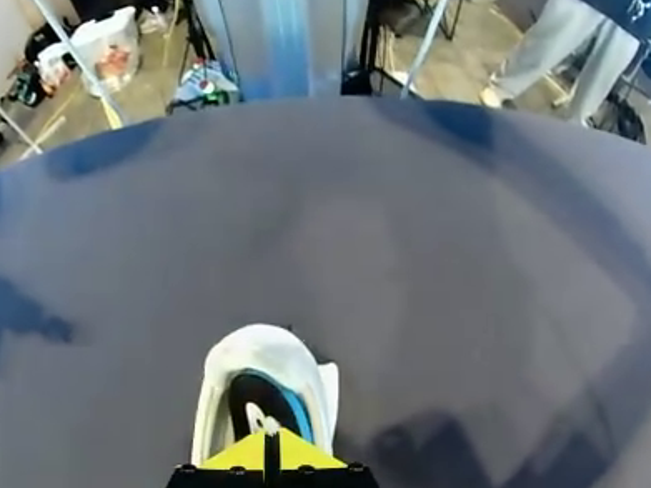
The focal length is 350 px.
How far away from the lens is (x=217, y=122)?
1.205 ft

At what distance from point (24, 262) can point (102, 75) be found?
69.04 inches

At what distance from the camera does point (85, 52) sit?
58.02 inches

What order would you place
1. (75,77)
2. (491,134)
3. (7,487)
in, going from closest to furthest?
(7,487) < (491,134) < (75,77)

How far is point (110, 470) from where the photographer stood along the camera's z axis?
20.8cm

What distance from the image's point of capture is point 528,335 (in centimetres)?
27.4

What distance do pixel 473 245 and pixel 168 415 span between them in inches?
11.95

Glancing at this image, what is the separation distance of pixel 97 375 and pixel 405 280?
281 mm

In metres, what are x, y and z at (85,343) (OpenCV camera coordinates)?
(-0.216, 0.085, 0.255)

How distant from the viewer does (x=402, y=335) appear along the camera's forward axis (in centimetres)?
27.1

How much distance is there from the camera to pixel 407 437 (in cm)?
23.6

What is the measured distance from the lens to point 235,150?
34.8 cm

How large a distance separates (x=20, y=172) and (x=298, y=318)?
0.436 metres

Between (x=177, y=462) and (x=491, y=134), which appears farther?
(x=491, y=134)

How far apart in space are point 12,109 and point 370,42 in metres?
2.338

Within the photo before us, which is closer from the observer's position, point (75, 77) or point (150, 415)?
point (150, 415)

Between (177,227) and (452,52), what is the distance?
6.565ft

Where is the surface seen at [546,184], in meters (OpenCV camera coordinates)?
(0.260, -0.078, 0.350)

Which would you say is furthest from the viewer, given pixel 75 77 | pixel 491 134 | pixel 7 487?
pixel 75 77

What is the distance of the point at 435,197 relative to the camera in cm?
33.0

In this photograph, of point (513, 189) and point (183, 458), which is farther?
point (513, 189)

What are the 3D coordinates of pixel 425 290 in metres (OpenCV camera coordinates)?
(0.085, 0.037, 0.289)

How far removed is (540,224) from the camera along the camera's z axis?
1.067ft
